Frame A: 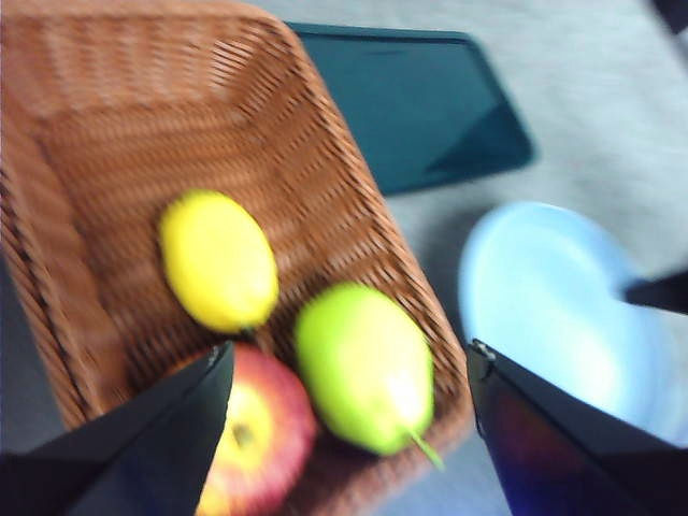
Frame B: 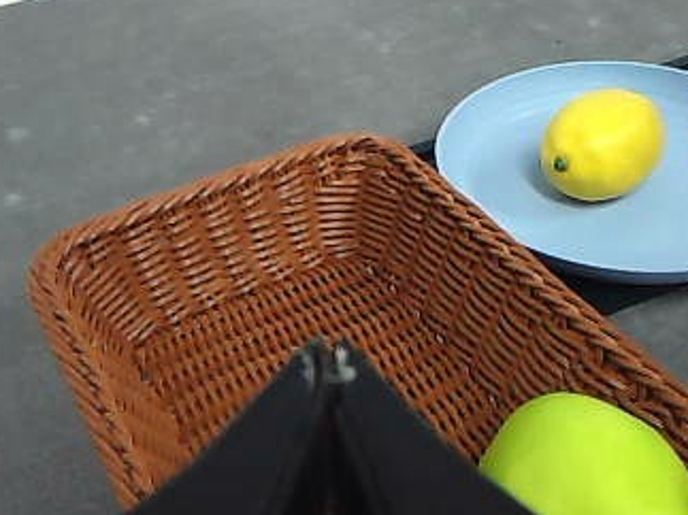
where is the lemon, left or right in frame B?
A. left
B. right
B.
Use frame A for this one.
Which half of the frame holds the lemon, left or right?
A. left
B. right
A.
